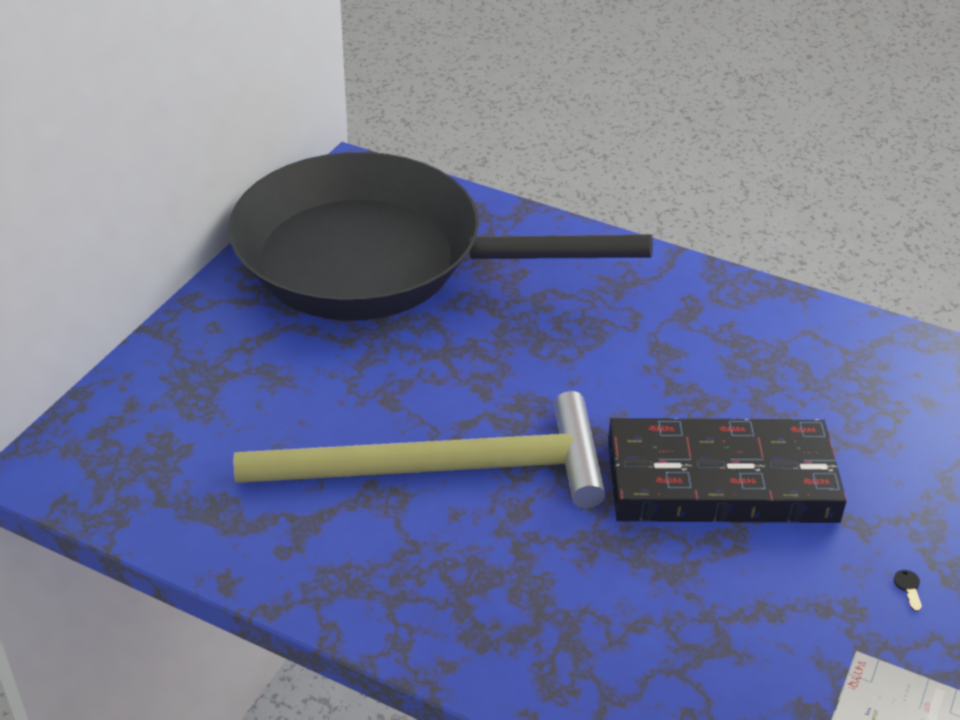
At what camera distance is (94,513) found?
3.651ft

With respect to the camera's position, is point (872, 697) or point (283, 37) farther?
point (283, 37)

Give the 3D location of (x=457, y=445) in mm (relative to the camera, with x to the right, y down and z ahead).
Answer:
(-18, 70, 1141)

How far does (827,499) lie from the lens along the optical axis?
110.0 cm

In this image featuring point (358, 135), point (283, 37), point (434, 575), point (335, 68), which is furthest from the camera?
point (358, 135)

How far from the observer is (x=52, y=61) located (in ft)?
3.498

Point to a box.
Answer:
(724, 470)

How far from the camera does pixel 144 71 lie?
46.15 inches

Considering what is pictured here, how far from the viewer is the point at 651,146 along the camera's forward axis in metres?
2.792

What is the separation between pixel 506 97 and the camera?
2.923 metres

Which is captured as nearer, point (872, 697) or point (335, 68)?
point (872, 697)

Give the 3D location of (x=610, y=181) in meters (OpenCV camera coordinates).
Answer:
(0.253, -0.346, 2.697)

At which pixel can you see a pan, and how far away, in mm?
(378, 235), 1390 mm

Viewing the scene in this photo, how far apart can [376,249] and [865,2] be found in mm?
2267

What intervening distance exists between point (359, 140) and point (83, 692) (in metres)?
1.594

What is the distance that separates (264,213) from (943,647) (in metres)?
0.752

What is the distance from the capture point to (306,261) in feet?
4.449

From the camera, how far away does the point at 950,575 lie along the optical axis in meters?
1.080

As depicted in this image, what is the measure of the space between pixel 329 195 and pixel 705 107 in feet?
5.393
